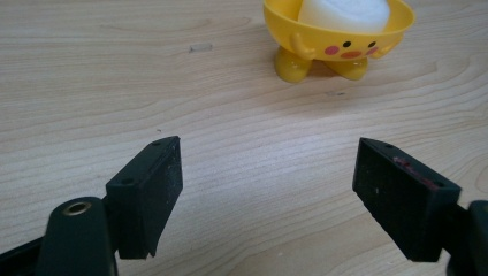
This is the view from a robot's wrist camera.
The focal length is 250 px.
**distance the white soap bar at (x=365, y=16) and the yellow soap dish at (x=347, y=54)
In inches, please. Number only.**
1.1

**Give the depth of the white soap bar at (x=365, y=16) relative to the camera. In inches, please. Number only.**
7.0

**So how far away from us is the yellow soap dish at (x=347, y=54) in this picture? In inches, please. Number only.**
7.4

